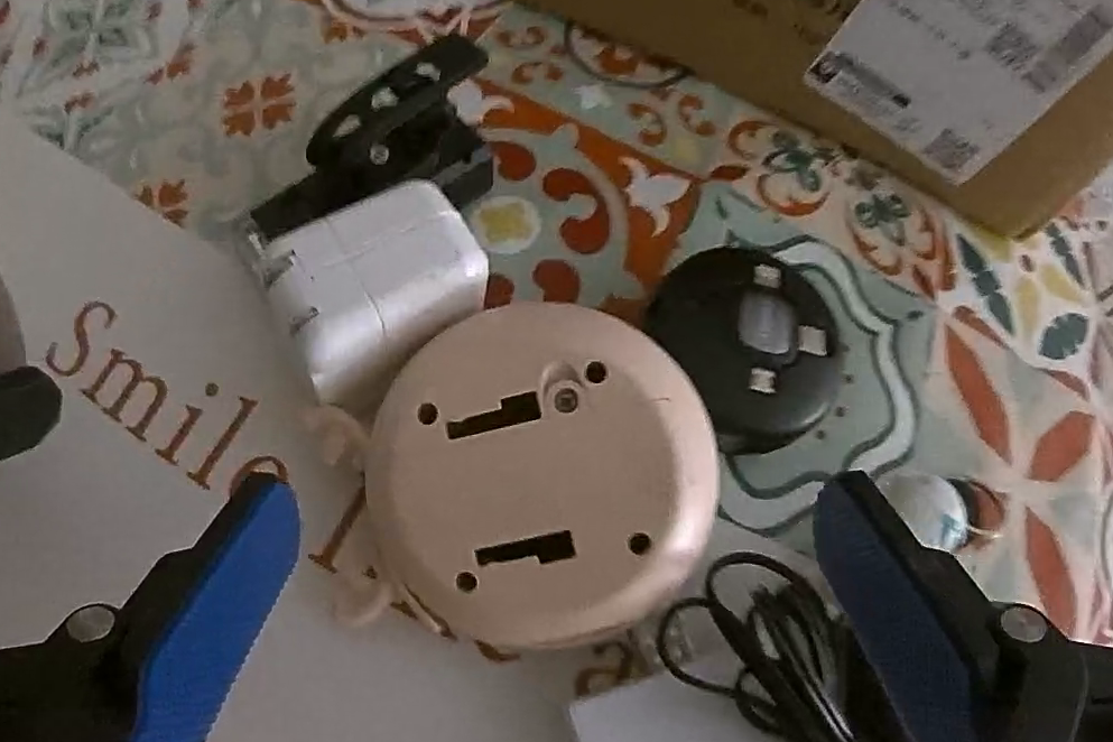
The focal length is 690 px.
(1) Width of the round beige plastic toy at column 543, row 460 please. (in cm) Return JSON.
Solution: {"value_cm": 6.9}
(2) Camera-to-round beige plastic toy at column 543, row 460 range? (in cm) Return JSON.
Solution: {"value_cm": 12.6}
